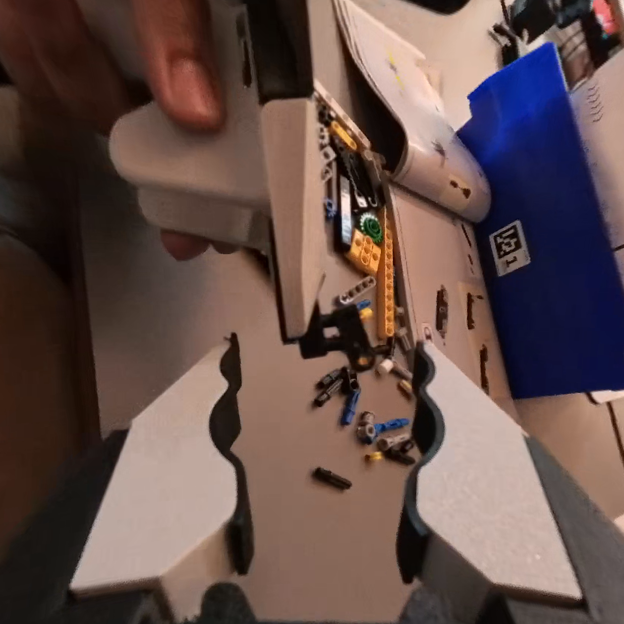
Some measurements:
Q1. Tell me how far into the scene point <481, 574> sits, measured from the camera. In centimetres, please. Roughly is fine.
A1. About 6 centimetres.

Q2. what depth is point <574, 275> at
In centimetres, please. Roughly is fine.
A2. About 32 centimetres.

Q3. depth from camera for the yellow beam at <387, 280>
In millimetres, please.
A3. About 280 millimetres.

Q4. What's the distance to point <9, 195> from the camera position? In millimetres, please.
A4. About 172 millimetres.

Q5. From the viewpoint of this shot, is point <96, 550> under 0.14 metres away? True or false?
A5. True.

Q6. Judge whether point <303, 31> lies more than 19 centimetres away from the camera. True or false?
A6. False.

